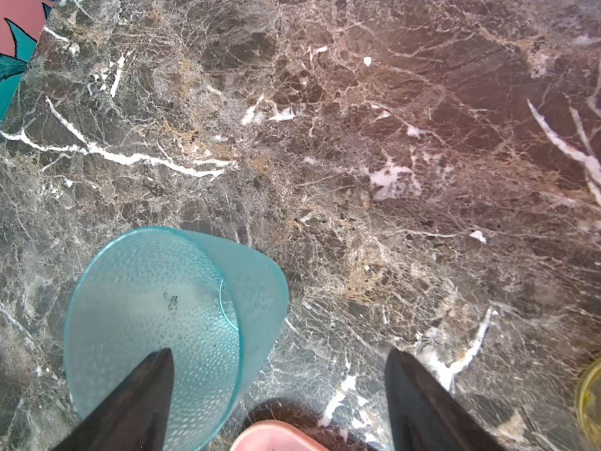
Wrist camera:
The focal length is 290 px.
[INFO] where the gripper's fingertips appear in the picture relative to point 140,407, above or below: above
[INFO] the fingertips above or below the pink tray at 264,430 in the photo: above
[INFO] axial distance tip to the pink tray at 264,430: 4.5 cm
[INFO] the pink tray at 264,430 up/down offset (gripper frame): down: 12.3 cm
